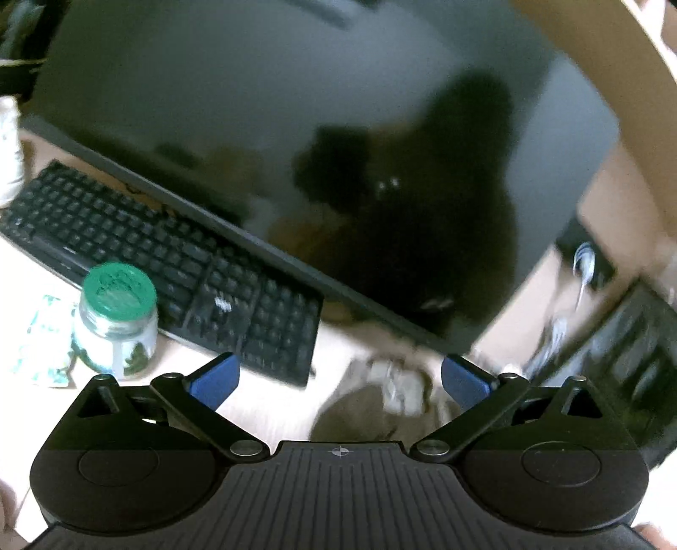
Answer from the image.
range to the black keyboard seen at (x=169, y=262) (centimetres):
30.0
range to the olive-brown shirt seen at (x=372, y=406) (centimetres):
37.6
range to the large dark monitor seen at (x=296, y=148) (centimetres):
28.0
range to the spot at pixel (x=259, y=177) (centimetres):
29.2
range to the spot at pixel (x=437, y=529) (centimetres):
3.8
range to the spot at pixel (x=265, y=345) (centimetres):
32.3
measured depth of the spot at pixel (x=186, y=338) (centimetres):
28.4
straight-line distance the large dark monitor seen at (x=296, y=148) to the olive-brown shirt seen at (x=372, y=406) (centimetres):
30.9
